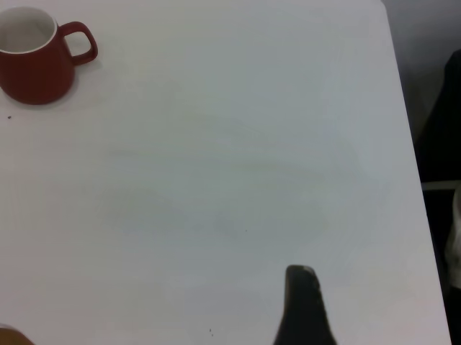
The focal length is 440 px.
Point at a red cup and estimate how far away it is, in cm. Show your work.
Pixel: (37, 62)
Opposite edges: (48, 15), (48, 102)
Size in the image = 102 − 15 = 87 px
Physical size ≈ 10.2 cm
Depth = focal length × physical size ÷ size in the image = 440 × 10.2 ÷ 87 = 51.6 cm
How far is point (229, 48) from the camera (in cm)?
62.8
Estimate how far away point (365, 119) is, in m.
0.585
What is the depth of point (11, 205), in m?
0.488
